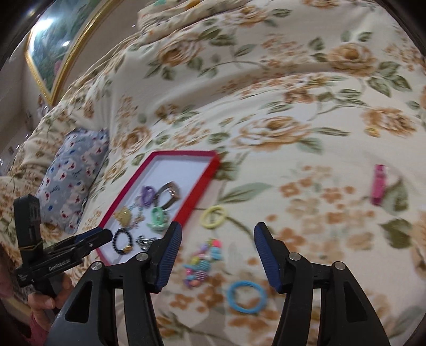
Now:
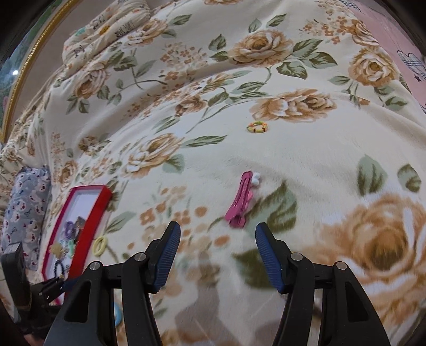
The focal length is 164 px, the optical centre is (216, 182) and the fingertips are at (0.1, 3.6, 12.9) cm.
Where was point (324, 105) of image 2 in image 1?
[409, 126]
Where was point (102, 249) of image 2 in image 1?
[220, 220]
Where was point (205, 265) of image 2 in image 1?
[362, 232]
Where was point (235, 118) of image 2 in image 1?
[350, 119]
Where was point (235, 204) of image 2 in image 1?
[376, 187]
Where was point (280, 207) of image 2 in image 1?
[400, 195]
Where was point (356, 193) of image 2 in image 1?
out of view
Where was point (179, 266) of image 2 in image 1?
[340, 234]
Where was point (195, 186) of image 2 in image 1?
[340, 168]
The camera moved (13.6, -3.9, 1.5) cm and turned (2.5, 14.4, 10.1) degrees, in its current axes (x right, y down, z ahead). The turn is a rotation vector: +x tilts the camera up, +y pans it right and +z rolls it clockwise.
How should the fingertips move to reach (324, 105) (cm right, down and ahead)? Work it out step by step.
Match in image 1: (409, 126)
Lens distortion: too large to triangulate
Estimated depth ≈ 19.7 cm
Right of the camera ≈ 17.1 cm
Down from the camera ≈ -12.2 cm
Offset = (right, down, depth) − fingertips = (17.1, -12.2, 19.7) − (0.1, 3.6, 12.9) = (17.0, -15.8, 6.8) cm
Would closing now pinch that exact spot? no
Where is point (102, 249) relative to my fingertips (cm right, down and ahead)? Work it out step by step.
Match in image 1: (220, 220)
Lens distortion: too large to triangulate
Estimated depth ≈ 19.0 cm
Right of the camera ≈ -17.4 cm
Down from the camera ≈ 10.3 cm
Offset = (right, down, depth) − fingertips = (-17.4, 10.3, 19.0) − (0.1, 3.6, 12.9) = (-17.5, 6.7, 6.1) cm
Would closing now pinch that exact spot? no
